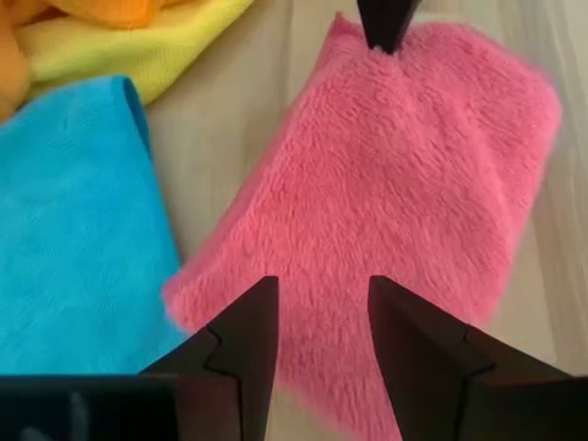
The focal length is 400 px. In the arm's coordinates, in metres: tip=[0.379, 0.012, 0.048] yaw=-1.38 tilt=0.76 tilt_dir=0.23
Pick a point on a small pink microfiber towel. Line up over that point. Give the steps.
Small pink microfiber towel: pixel (388, 190)
Spot straight below the gripper: (326, 320)
Error right in the image ≈ 0.021 m
Error up in the image ≈ 0.037 m
Image right, in the arm's axes = (cos(yaw), sin(yaw)) = (cos(-1.38), sin(-1.38)) = (0.190, -0.982)
Image up, in the arm's axes = (-sin(yaw), cos(yaw)) = (0.982, 0.190)
Move = error right × image right + error up × image up = 0.021 × (0.190, -0.982) + 0.037 × (0.982, 0.190) = (0.040, -0.014) m
Goal = tip + move = (0.379, 0.012) + (0.040, -0.014) = (0.419, -0.002) m
Distance to move = √(0.040² + (-0.014)²) = 0.042 m
Lined up before the move (within 0.02 m)? 0.042 ≥ 0.02, so no
